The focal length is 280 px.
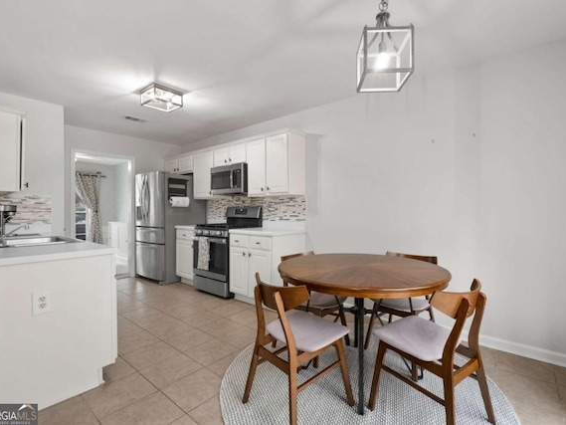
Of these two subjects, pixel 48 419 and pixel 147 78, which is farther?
pixel 147 78

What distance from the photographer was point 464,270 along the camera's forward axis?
8.06 feet

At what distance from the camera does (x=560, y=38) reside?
2.02 meters

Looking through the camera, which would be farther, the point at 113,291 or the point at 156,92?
the point at 156,92

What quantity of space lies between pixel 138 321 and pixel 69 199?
2.37 metres

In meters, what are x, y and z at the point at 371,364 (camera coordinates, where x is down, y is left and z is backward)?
(1.16, -0.68, -2.10)

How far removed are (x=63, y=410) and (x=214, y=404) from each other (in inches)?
34.9

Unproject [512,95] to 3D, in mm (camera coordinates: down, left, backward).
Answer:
(-972, -1905, -2232)

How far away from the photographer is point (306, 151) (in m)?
3.61

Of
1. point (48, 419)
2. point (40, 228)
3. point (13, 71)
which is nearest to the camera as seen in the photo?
point (48, 419)

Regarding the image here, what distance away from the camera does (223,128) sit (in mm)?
4474

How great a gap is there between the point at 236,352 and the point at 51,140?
3285 mm

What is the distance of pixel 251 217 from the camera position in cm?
420

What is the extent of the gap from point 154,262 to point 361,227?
3402mm

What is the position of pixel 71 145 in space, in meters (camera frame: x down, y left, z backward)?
(-0.99, 3.14, -4.24)

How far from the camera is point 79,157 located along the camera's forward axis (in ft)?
17.3

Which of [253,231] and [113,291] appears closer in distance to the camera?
[113,291]

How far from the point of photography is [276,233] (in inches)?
132

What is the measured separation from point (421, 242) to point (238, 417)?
7.03 ft

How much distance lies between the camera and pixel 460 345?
1.49 m

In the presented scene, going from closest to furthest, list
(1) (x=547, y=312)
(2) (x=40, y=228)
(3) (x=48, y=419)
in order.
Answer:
(3) (x=48, y=419), (1) (x=547, y=312), (2) (x=40, y=228)

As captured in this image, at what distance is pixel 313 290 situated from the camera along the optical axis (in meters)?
1.53

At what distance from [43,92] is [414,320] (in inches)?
163
